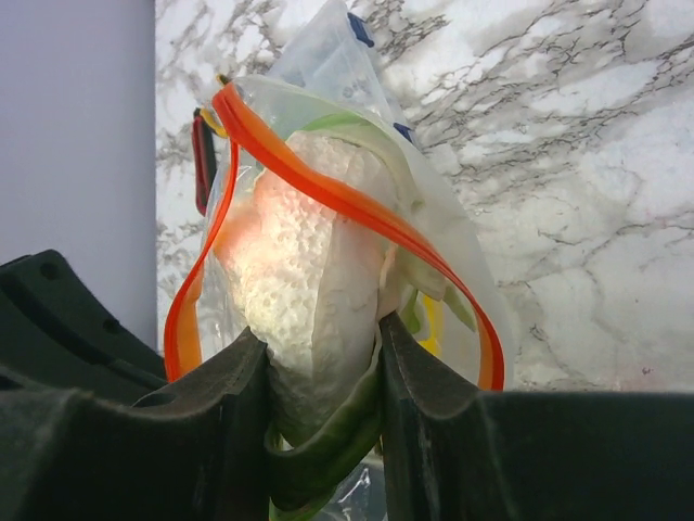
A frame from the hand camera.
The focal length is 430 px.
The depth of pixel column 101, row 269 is 71 cm.
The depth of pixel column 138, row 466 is 5 cm.
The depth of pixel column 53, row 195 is 66 cm.
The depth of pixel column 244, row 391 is 8 cm.
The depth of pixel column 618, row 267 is 28 cm.
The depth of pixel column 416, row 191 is 13 cm.
